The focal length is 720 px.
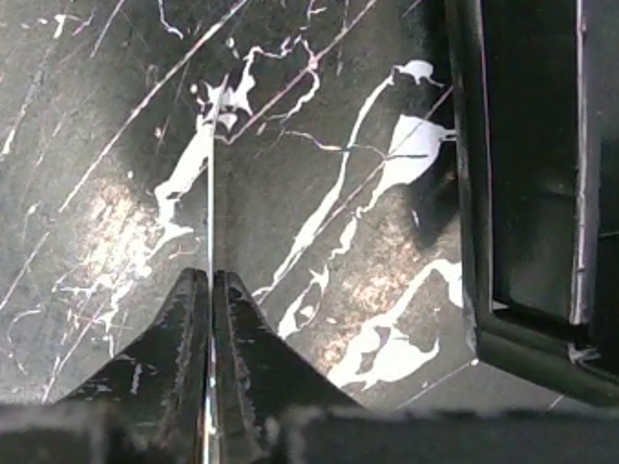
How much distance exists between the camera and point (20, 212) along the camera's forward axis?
0.175 meters

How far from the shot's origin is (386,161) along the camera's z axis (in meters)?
0.182

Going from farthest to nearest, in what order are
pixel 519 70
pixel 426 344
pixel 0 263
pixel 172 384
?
1. pixel 426 344
2. pixel 0 263
3. pixel 519 70
4. pixel 172 384

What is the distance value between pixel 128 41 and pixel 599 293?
123 mm

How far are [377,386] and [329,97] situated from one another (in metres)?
0.087

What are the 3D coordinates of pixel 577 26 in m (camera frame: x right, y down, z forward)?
(0.046, -0.036, 0.128)

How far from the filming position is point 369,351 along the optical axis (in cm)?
20.6

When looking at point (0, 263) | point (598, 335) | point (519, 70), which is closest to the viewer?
point (519, 70)

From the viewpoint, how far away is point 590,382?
15.2 cm

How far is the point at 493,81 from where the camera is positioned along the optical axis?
0.140 metres

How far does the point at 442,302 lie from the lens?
0.201m

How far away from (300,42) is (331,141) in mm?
26

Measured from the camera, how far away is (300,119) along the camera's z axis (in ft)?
0.571

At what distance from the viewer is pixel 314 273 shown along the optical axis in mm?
193

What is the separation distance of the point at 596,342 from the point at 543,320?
0.036 ft

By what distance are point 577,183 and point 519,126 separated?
0.049 ft

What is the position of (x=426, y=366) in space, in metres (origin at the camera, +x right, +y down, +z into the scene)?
(0.032, 0.038, 0.210)

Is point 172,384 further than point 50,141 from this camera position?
No

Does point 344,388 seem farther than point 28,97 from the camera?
No

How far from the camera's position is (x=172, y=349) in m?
0.101

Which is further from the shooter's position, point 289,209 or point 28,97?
point 289,209

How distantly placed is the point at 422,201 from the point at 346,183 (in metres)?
0.021

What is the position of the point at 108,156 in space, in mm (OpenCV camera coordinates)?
(-50, -19, 172)
